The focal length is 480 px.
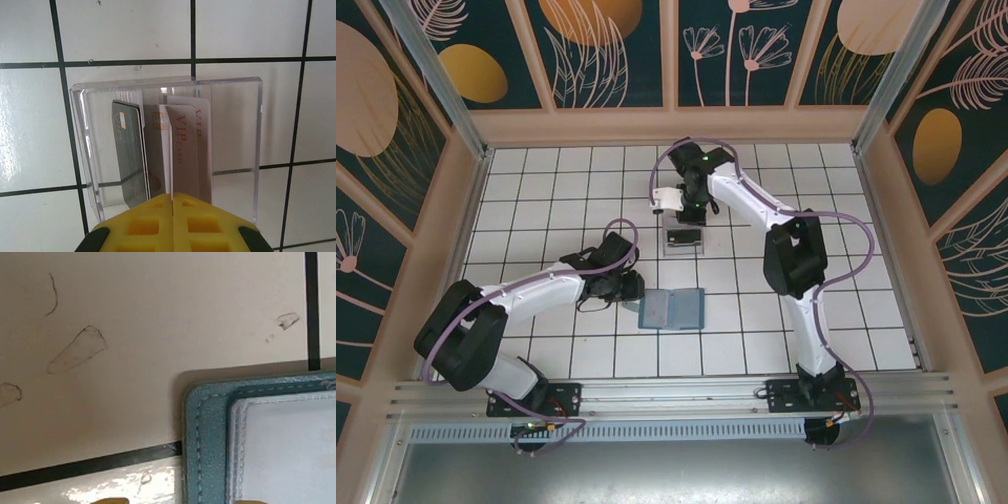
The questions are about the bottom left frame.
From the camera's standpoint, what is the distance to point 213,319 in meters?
0.122

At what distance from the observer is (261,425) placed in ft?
0.415

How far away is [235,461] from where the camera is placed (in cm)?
12.7

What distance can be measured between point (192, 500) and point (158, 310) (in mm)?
52

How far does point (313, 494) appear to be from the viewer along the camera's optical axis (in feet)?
0.442

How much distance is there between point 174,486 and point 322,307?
64 millimetres

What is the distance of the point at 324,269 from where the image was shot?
12.9cm

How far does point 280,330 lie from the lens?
0.129m

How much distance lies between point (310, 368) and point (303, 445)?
0.022m

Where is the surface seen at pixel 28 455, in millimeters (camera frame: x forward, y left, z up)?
(116, 34, -18)

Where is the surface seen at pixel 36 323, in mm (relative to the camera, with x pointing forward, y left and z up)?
(110, 30, 13)

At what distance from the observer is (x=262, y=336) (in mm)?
128

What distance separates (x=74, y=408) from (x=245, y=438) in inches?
1.77

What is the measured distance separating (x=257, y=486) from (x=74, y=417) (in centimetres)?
5.2

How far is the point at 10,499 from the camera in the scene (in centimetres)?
11.7

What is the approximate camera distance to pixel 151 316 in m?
0.117

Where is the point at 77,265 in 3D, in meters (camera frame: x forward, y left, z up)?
(0.110, 0.021, 0.026)
